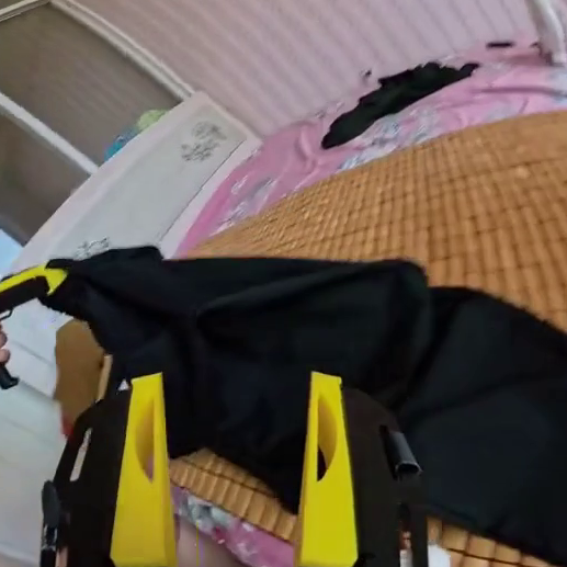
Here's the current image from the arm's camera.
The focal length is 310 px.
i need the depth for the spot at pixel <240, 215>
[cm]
About 124.3 cm from the camera.
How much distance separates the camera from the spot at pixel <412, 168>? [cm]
The spot at pixel <412, 168> sits about 70.7 cm away.
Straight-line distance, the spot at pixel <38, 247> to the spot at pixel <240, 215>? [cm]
I get 84.9 cm.
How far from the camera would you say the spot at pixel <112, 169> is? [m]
The spot at pixel <112, 169> sits about 1.335 m away.
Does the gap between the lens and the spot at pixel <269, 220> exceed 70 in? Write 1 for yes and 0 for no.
0
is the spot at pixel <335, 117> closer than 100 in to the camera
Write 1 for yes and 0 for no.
1
